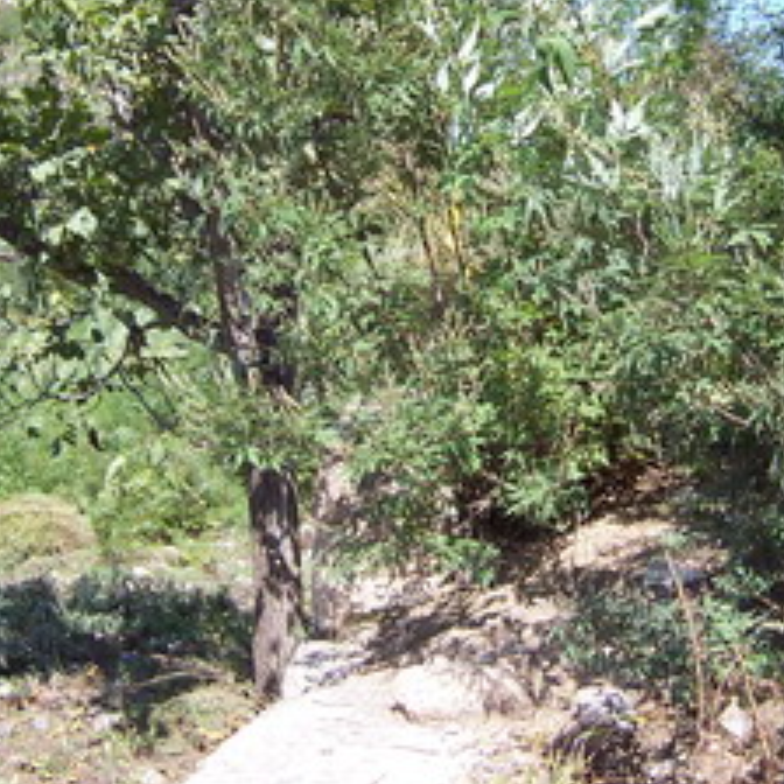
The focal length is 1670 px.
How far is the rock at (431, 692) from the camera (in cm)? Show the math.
Opposite edges: (391, 701), (480, 691)
Physical size: about 28.5 cm
Apparent size = sqrt((480 - 391)^2 + (701 - 691)^2) = 90 px
Distance = focal length * physical size / apparent size = 1670 * 28.5 / 90 = 528.8 cm
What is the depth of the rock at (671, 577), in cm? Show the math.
Opposite edges: (640, 575), (708, 583)
Physical size: about 27.8 cm
Apparent size = sqrt((708 - 640)^2 + (583 - 575)^2) = 68 px
Distance = focal length * physical size / apparent size = 1670 * 27.8 / 68 = 682.7 cm
